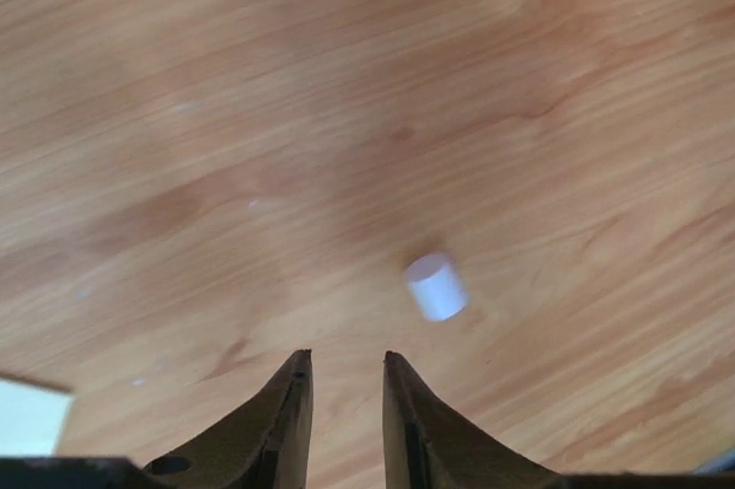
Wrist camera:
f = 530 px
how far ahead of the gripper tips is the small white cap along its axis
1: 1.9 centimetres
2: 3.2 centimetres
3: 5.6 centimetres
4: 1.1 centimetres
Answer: 3
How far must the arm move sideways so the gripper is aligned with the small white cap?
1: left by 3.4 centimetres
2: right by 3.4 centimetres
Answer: 2
